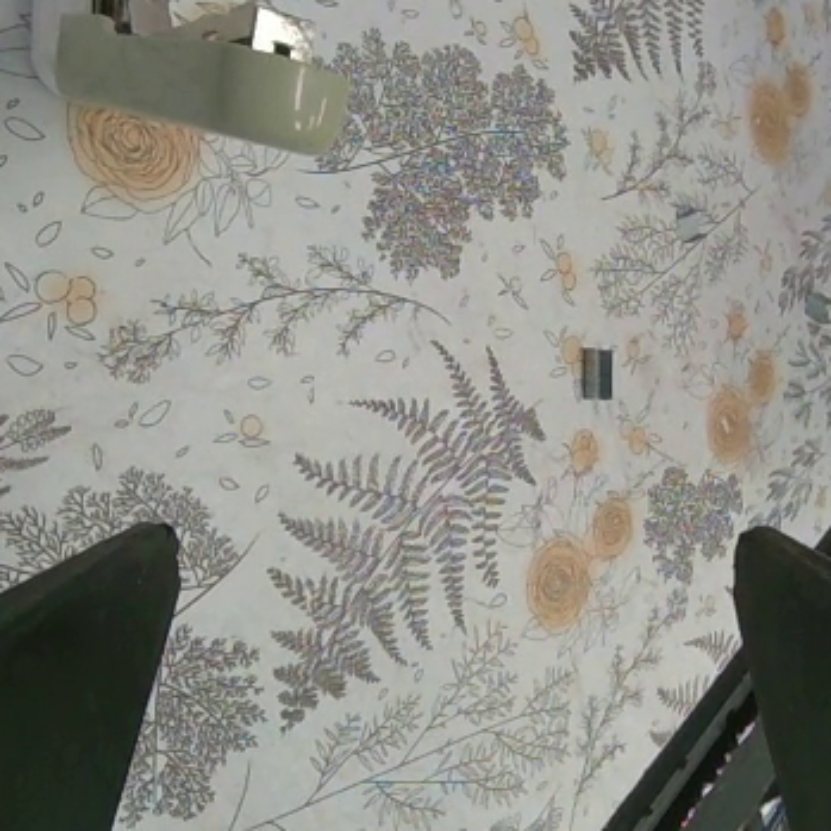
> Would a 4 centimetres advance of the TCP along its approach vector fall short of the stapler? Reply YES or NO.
YES
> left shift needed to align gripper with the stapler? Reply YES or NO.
YES
